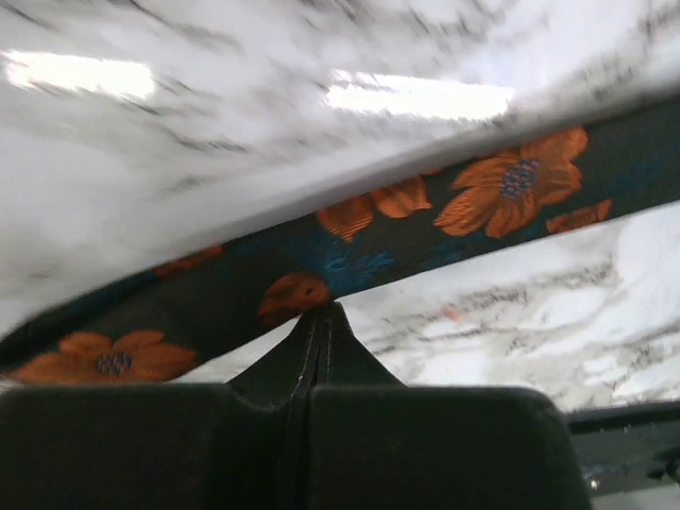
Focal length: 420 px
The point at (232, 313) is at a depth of 13 cm.
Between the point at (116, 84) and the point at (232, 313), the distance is 7 cm.
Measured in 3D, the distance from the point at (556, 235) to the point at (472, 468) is 13 cm.
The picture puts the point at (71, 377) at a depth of 13 cm.
